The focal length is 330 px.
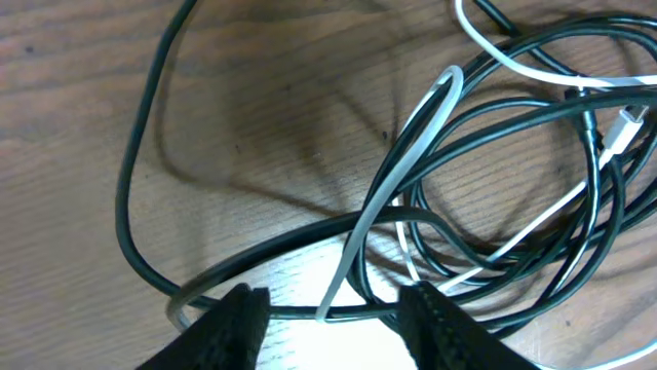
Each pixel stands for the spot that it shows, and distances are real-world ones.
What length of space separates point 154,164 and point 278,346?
4.41 inches

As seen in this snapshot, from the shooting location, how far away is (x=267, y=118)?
0.161m

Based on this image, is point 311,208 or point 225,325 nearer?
point 225,325

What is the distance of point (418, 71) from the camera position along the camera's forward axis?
0.163m

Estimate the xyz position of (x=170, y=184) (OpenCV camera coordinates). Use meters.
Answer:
(-0.078, 0.000, 0.162)

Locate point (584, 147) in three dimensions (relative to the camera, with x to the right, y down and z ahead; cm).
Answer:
(12.8, -1.9, 16.6)

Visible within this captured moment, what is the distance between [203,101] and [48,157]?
79 mm

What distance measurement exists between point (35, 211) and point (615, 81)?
0.295 metres

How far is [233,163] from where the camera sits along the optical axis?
0.534ft

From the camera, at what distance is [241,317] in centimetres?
7.9

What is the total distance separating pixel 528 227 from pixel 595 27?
10.4 centimetres

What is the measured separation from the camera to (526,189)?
0.173 meters

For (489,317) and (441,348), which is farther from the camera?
(489,317)

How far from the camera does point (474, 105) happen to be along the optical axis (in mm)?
166

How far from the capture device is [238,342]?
7.8 cm

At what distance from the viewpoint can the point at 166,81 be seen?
0.514 ft

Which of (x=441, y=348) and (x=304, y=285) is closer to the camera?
(x=441, y=348)
